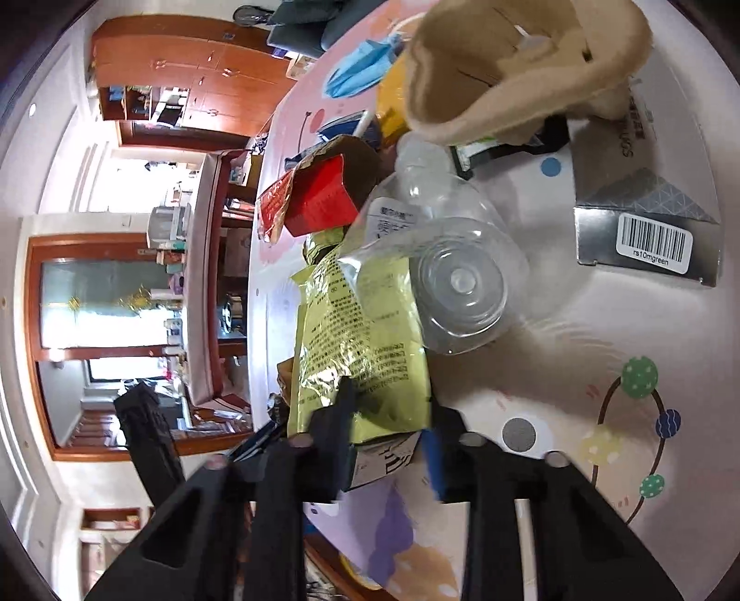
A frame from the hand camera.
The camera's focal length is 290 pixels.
As for the surface at (206,254) and the surface at (167,302), the farther away is the surface at (167,302).
Of the two, the surface at (225,257) and the surface at (323,492), the one nearest the camera is the surface at (323,492).
The direct distance between the surface at (225,257) and the surface at (206,254) works out to 76.5cm.
In this image, the depth of the surface at (173,250) is roughly 157.6cm.
